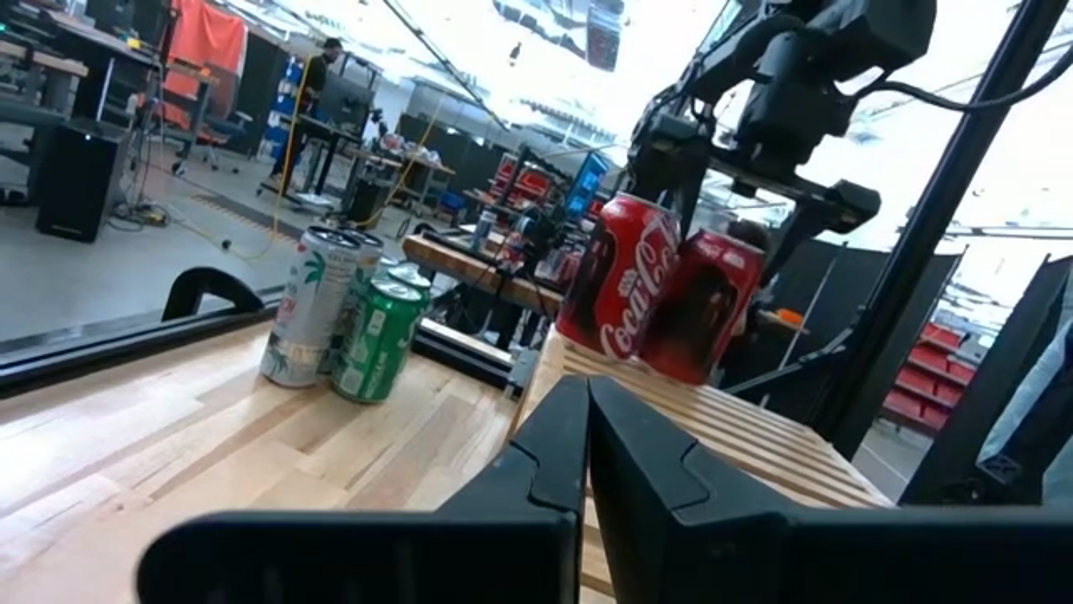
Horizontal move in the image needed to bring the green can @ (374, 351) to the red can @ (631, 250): right.
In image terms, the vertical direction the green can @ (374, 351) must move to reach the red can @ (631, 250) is up.
